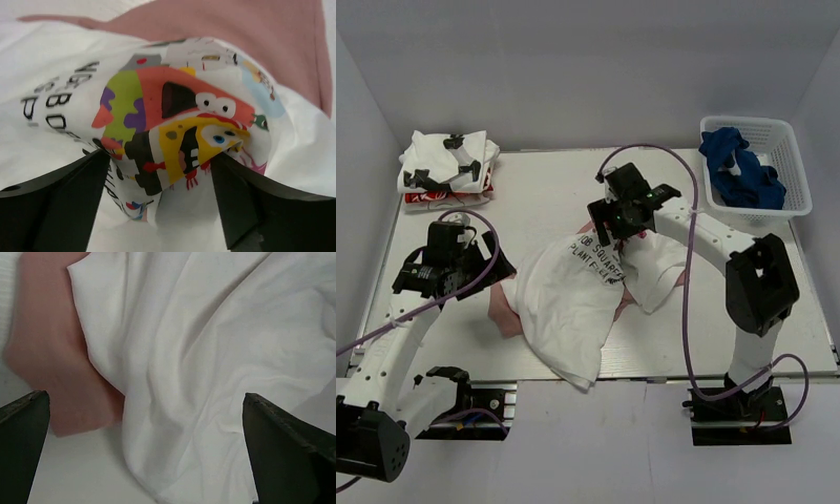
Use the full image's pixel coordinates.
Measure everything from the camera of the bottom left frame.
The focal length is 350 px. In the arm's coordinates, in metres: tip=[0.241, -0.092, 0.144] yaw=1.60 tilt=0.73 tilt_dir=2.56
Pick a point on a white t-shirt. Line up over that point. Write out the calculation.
White t-shirt: at (234, 305)
Going straight down, the gripper lands at: (77, 341)
Error right in the picture: about 0.105 m
Error up in the picture: about 0.024 m
Picture right, in the arm's axes = (cos(yaw), sin(yaw)) = (cos(1.60), sin(1.60)) = (-0.029, 1.000)
Picture up, in the arm's axes = (-sin(yaw), cos(yaw)) = (-1.000, -0.029)
Move = error right * picture right + error up * picture up = 0.105 * (-0.029, 1.000) + 0.024 * (-1.000, -0.029) = (-0.027, 0.104) m
New position = tip + move = (0.241, -0.092) + (-0.027, 0.104) = (0.214, 0.012) m
Distance to move = sqrt((-0.027)^2 + 0.104^2) = 0.107 m
Lined up already (within 0.02 m)? 0.107 >= 0.02, so no
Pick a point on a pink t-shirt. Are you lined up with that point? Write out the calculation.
Pink t-shirt: at (57, 349)
Going straight down, the gripper lands at: (77, 341)
Error right in the picture: about -0.014 m
Error up in the picture: about -0.006 m
Picture right, in the arm's axes = (cos(yaw), sin(yaw)) = (cos(1.60), sin(1.60)) = (-0.029, 1.000)
Picture up, in the arm's axes = (-sin(yaw), cos(yaw)) = (-1.000, -0.029)
Move = error right * picture right + error up * picture up = -0.014 * (-0.029, 1.000) + (-0.006) * (-1.000, -0.029) = (0.006, -0.014) m
New position = tip + move = (0.241, -0.092) + (0.006, -0.014) = (0.247, -0.106) m
Distance to move = sqrt(0.006^2 + (-0.014)^2) = 0.015 m
Lined up (within 0.02 m)? 0.015 < 0.02, so yes
